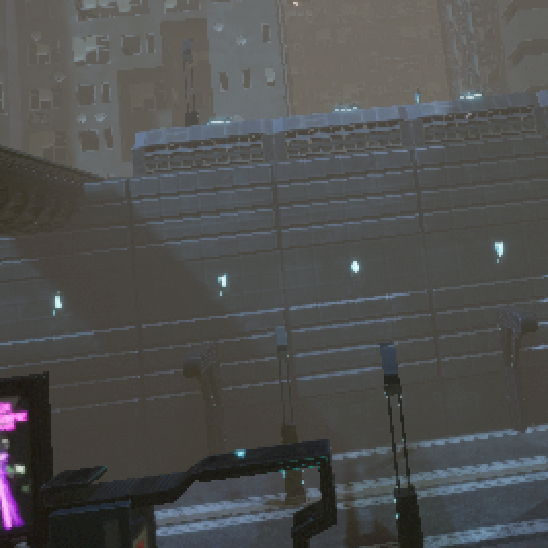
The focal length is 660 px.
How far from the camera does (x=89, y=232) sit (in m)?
28.5

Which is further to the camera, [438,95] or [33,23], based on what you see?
[438,95]

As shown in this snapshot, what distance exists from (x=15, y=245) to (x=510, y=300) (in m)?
20.4

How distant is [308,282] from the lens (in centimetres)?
2794

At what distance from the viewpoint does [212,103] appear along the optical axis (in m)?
46.8

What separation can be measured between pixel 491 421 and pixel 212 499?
11.3m

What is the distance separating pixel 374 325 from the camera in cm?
2753

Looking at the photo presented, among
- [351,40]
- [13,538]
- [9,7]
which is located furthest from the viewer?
[351,40]

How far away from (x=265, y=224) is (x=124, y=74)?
21695 millimetres

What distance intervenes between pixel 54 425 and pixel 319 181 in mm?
14077

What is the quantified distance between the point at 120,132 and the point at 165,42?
7012 millimetres

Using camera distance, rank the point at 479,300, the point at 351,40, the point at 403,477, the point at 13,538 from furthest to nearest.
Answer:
the point at 351,40, the point at 479,300, the point at 403,477, the point at 13,538

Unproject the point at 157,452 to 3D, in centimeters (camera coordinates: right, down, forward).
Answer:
(-434, 669, 2878)

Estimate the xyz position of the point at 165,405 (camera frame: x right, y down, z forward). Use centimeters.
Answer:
(-405, 488, 2847)

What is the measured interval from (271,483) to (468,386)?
8.62 metres

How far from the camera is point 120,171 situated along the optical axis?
4286cm

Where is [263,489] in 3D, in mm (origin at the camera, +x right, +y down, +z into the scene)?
(-124, 7303, 25304)

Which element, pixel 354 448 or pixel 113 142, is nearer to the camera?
pixel 354 448

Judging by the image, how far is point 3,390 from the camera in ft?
52.1

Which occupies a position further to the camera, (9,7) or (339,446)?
(9,7)

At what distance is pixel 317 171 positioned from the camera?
90.3 feet

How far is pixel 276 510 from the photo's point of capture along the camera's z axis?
23.2 meters

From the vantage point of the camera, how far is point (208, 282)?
2834 centimetres
